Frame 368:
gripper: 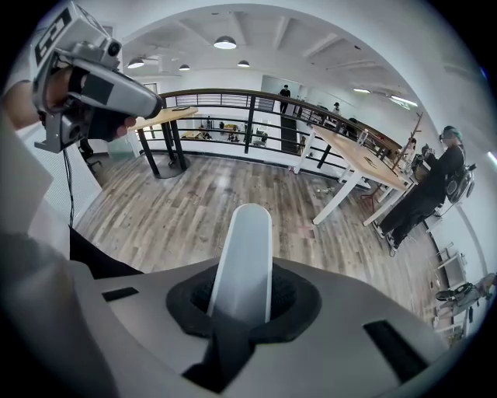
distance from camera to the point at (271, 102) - 533 cm
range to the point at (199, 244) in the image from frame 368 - 89 cm
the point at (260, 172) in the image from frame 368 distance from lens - 165 cm
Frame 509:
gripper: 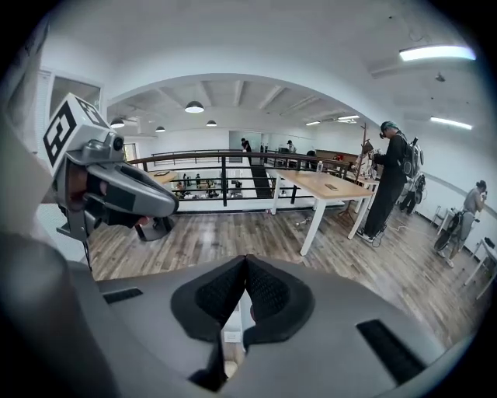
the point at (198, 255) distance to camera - 117 cm
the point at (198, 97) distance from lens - 405 cm
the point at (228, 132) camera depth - 579 cm
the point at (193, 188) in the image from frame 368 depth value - 130 cm
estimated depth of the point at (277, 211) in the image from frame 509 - 209 cm
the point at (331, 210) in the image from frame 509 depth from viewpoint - 217 cm
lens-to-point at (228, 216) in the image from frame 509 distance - 190 cm
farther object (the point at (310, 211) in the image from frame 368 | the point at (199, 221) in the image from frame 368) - the point at (310, 211) in the image from frame 368
